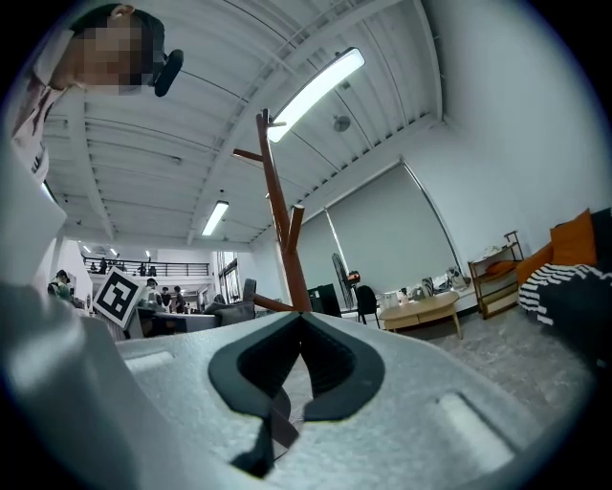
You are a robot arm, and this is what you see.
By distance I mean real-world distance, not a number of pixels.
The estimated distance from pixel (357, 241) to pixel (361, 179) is 3.8 ft.
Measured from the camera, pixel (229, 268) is 15.3 ft away.
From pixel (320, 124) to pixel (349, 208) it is 5.2 ft.
